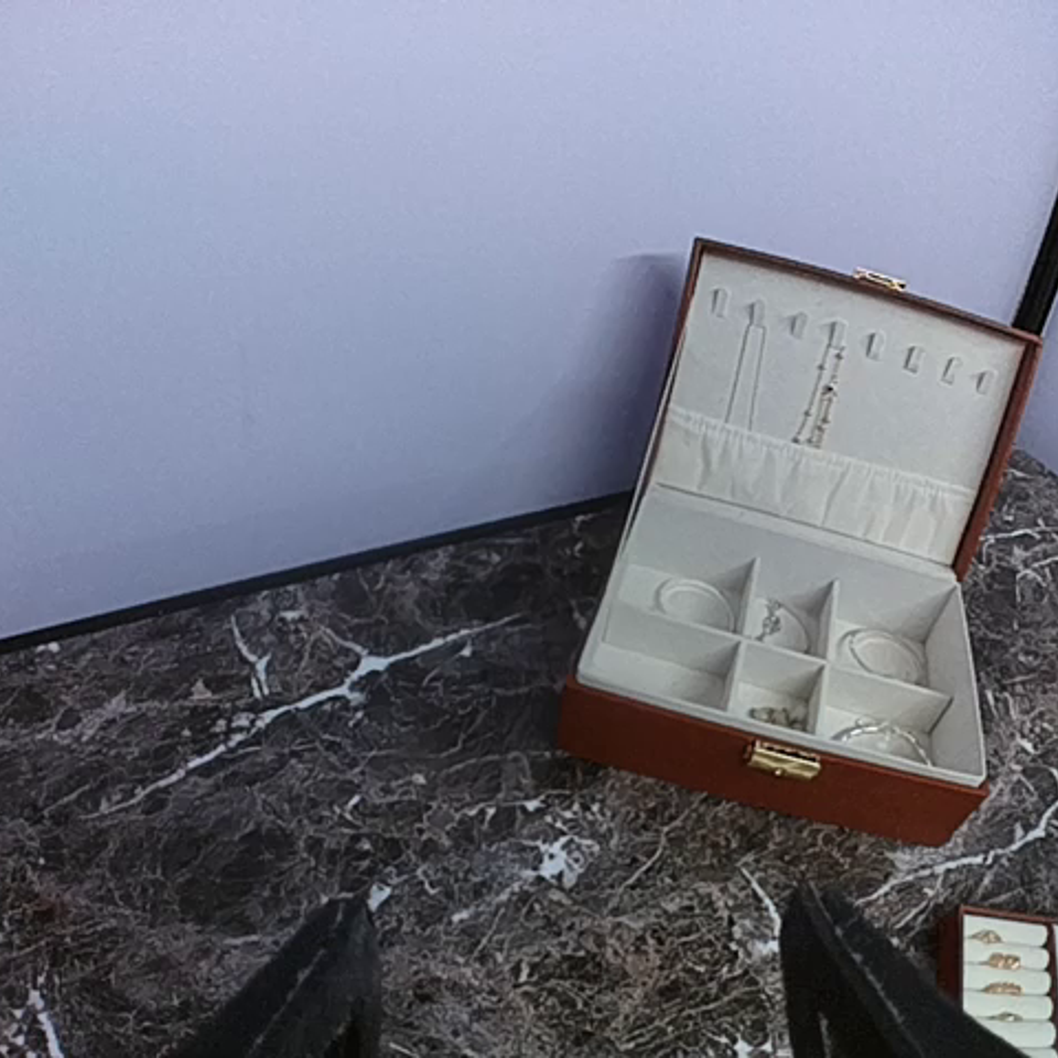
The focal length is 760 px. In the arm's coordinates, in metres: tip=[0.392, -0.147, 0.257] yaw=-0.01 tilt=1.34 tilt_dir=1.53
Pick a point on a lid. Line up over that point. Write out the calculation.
Lid: pixel (845, 406)
Going straight down, the gripper lands: below the picture
Error right in the picture ≈ 0.187 m
Error up in the picture ≈ 0.375 m
Picture right, in the arm's axes = (cos(yaw), sin(yaw)) = (cos(-0.01), sin(-0.01)) = (1.000, -0.010)
Picture up, in the arm's axes = (-sin(yaw), cos(yaw)) = (0.010, 1.000)
Move = error right × picture right + error up × picture up = 0.187 × (1.000, -0.010) + 0.375 × (0.010, 1.000) = (0.191, 0.373) m
Target = tip + move = (0.392, -0.147) + (0.191, 0.373) = (0.583, 0.226) m
Distance to move = √(0.191² + 0.373²) = 0.419 m
Lined up before moving (within 0.02 m)? 0.419 ≥ 0.02, so no
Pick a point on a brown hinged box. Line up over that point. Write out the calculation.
Brown hinged box: pixel (776, 655)
Going straight down, the gripper lands: below the picture
Error right in the picture ≈ 0.143 m
Error up in the picture ≈ 0.257 m
Picture right, in the arm's axes = (cos(yaw), sin(yaw)) = (cos(-0.01), sin(-0.01)) = (1.000, -0.010)
Picture up, in the arm's axes = (-sin(yaw), cos(yaw)) = (0.010, 1.000)
Move = error right × picture right + error up × picture up = 0.143 × (1.000, -0.010) + 0.257 × (0.010, 1.000) = (0.146, 0.256) m
Target = tip + move = (0.392, -0.147) + (0.146, 0.256) = (0.538, 0.109) m
Distance to move = √(0.146² + 0.256²) = 0.295 m
Lined up before moving (within 0.02 m)? 0.295 ≥ 0.02, so no
